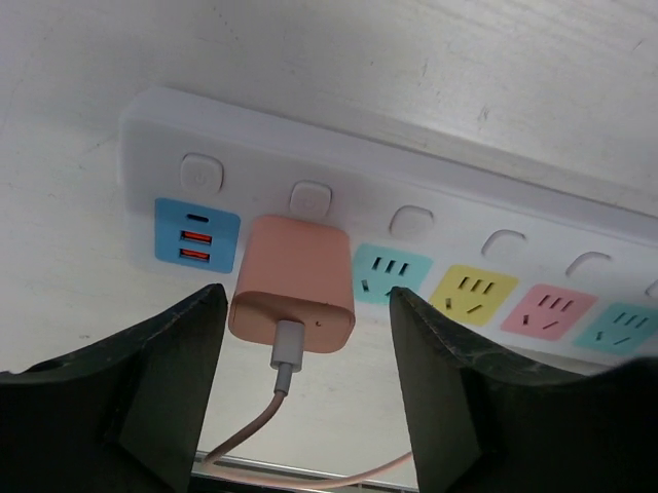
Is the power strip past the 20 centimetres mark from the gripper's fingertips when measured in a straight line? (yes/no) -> No
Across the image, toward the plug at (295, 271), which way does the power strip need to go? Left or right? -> Left
